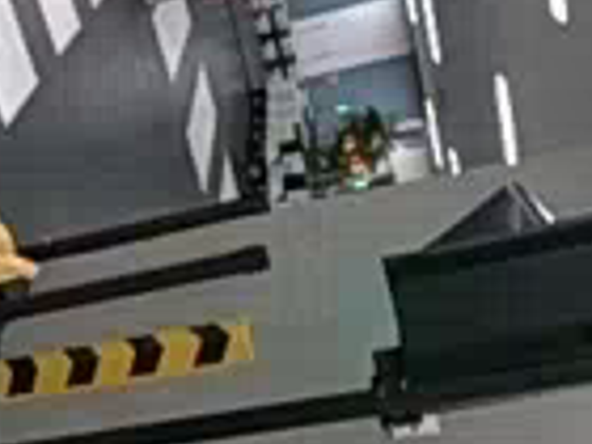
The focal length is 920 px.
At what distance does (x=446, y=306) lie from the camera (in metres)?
1.750

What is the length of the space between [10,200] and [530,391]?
1993 mm

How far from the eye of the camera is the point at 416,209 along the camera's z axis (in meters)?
3.076

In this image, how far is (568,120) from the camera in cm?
700.8

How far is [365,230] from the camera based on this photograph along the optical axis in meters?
3.011

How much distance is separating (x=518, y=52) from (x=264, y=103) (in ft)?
18.919

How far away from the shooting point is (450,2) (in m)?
11.069

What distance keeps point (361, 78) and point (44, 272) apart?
40.521 feet

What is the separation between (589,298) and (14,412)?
1.670m

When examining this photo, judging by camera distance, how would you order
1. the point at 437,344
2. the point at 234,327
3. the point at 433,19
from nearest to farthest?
the point at 437,344 < the point at 234,327 < the point at 433,19

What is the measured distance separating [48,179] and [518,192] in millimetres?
2136

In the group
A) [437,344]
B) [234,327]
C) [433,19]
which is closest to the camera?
[437,344]

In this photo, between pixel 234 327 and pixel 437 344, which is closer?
pixel 437 344

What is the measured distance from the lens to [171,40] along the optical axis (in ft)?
23.807

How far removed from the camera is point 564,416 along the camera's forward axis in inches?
104.81

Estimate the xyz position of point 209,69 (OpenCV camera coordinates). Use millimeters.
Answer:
(-891, -1518, 9192)

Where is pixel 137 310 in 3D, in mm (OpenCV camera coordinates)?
(-496, 277, 2820)

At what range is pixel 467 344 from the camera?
5.723ft

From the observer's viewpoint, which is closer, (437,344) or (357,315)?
(437,344)

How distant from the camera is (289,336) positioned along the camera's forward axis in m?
2.567

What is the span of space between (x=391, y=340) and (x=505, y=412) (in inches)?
14.73

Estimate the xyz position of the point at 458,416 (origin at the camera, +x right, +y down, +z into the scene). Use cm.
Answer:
(42.0, 53.0, 265.6)
